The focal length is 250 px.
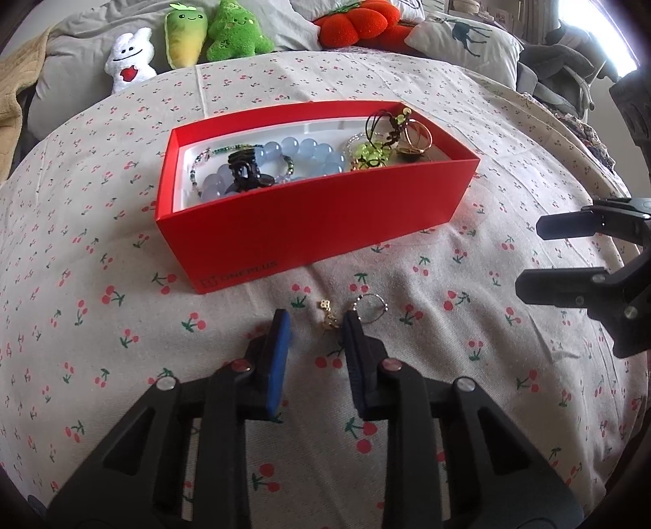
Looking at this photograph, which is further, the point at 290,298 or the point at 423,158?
the point at 423,158

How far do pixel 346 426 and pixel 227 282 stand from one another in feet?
0.293

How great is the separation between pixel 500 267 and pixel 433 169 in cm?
8.8

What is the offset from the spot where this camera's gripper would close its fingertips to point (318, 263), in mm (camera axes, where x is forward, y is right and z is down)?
(9, 2, -31)

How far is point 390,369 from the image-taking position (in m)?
0.074

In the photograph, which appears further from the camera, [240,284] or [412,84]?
[412,84]

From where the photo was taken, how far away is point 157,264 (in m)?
0.126

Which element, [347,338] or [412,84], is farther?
[412,84]

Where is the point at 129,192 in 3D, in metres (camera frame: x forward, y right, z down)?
(0.165, -0.158, -0.055)

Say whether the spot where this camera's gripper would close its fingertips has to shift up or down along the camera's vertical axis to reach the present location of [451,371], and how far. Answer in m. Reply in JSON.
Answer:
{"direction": "down", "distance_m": 0.022}

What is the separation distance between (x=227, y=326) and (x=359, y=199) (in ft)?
0.285

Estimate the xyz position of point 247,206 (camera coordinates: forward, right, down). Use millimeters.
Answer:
(93, -26, -19)

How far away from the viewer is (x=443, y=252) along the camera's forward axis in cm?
14.4

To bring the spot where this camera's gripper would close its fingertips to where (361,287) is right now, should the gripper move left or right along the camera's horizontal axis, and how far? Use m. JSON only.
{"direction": "right", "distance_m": 0.025}

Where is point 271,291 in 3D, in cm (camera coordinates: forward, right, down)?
(12.6, -2.2, 1.8)

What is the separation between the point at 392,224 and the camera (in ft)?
0.454

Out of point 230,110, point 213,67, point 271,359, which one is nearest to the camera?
point 271,359

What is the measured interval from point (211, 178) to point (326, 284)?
0.264ft

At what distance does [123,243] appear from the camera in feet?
0.431

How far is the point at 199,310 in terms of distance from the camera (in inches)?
4.54

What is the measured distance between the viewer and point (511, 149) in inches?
10.33

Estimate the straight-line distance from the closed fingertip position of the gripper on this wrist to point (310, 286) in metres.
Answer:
0.019

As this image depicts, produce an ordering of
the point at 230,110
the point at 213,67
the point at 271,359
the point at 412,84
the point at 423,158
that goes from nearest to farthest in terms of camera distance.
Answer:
the point at 271,359 < the point at 423,158 < the point at 230,110 < the point at 213,67 < the point at 412,84

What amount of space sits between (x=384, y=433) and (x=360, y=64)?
1.686 ft

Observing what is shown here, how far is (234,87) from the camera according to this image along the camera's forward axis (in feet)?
0.913

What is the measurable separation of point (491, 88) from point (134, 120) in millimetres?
714

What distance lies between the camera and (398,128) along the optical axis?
13.7cm
